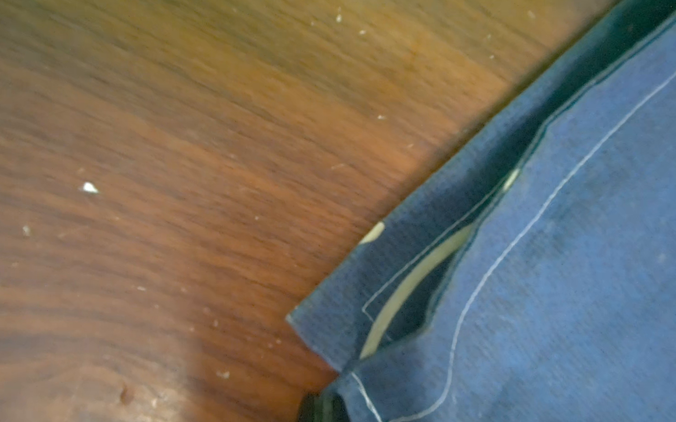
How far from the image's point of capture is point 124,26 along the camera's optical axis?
0.077m

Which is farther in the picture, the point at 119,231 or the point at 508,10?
the point at 508,10

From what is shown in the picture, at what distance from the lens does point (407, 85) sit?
97 millimetres

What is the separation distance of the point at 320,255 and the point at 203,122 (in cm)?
5.0

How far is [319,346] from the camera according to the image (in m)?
0.095

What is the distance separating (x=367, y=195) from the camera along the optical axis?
0.096 m

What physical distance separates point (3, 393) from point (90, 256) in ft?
0.133

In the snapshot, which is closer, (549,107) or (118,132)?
(118,132)

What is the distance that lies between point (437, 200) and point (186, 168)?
7.6 cm

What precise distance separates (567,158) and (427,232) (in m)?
0.050

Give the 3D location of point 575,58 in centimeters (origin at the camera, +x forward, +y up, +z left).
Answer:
(10.4, 4.6, -7.6)

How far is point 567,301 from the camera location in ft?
0.342

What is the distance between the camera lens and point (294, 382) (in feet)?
0.310

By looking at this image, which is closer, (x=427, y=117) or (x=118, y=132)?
(x=118, y=132)

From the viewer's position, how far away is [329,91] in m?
0.092

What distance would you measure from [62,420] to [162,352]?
3.1 cm

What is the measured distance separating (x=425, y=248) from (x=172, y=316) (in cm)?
7.8

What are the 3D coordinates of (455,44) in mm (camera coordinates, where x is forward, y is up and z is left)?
(100, 49, -37)

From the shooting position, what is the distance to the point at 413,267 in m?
0.099

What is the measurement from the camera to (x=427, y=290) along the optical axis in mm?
99

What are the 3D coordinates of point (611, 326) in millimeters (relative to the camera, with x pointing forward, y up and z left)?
(109, -36, -91)
